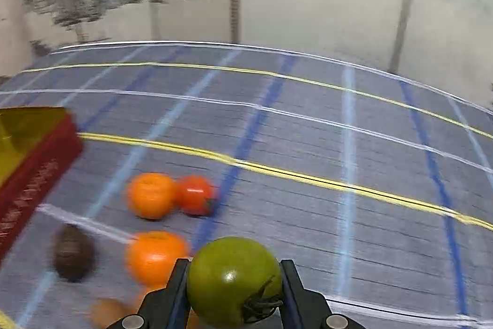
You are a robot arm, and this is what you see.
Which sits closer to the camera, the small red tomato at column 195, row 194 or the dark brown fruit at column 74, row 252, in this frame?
the dark brown fruit

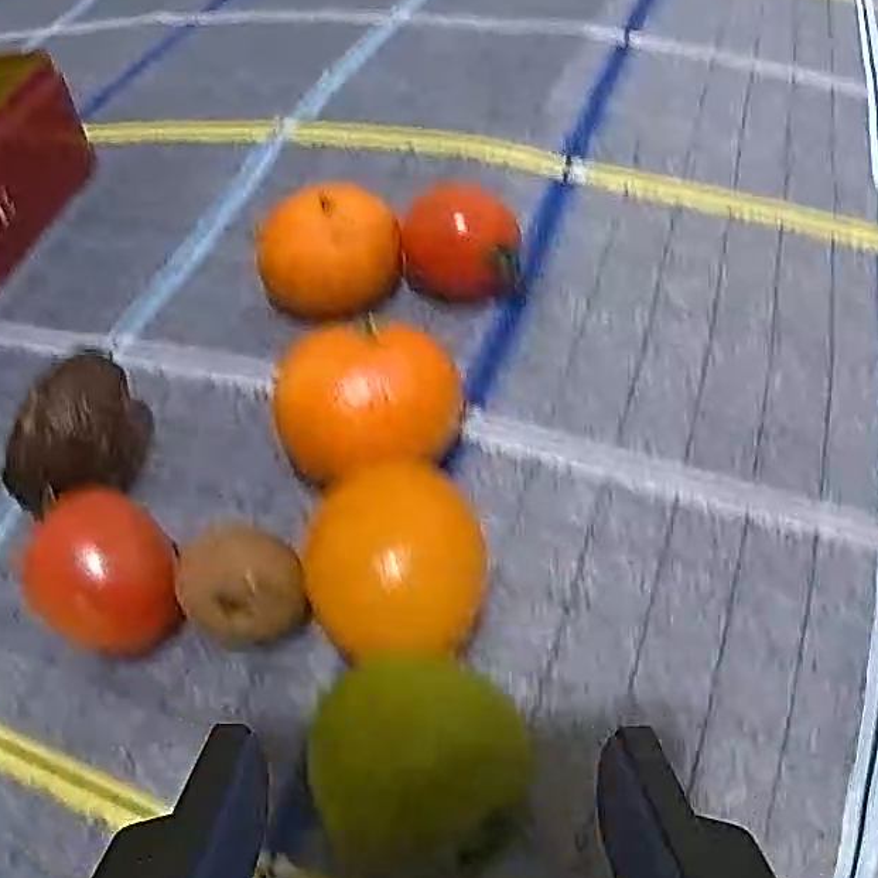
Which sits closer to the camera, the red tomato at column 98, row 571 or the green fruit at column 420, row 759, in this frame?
the green fruit

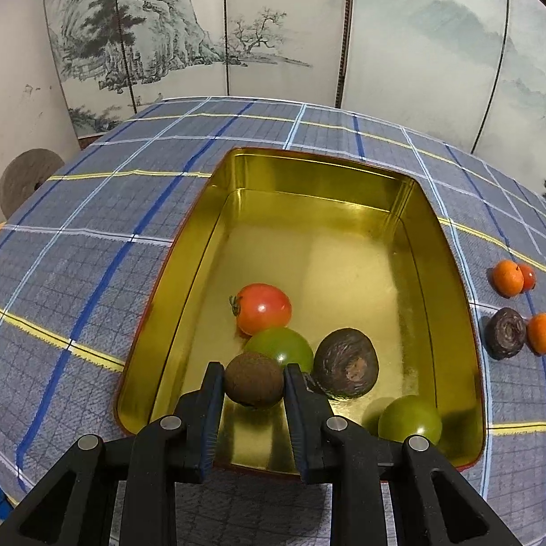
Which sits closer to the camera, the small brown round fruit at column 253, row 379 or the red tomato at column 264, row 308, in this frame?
the small brown round fruit

